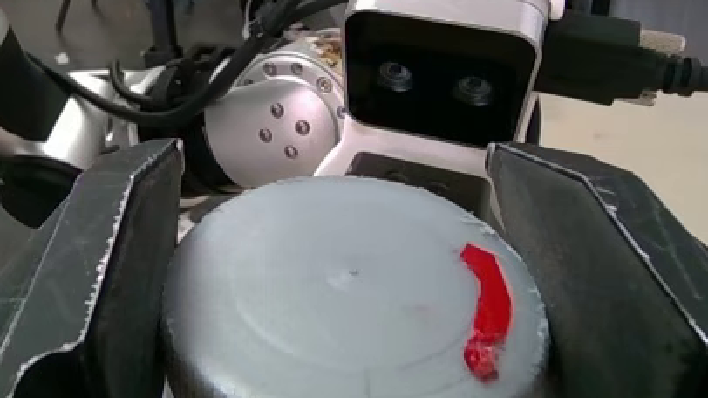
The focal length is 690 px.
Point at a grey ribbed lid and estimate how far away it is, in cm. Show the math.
Location: (346, 327)
Opposite edges: (162, 331), (547, 342)
Size in pixels = sqrt((547 - 162)**2 + (342 - 331)**2) = 385 px
True size ~ 4.2 cm
Depth = focal length * true size / size in pixels = 690 * 4.2 / 385 = 7.5 cm
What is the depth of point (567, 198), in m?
0.079
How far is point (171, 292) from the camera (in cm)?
8.1
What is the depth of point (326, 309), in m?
0.077
